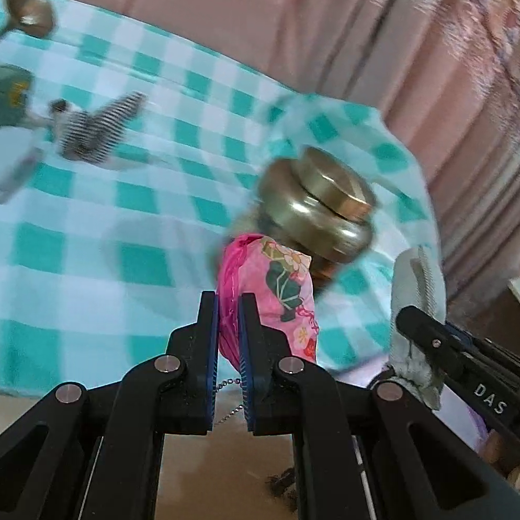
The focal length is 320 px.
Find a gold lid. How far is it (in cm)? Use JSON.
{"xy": [330, 181], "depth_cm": 27.0}
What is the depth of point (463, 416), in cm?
36.6
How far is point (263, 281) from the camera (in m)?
0.136
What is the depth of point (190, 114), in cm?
62.5
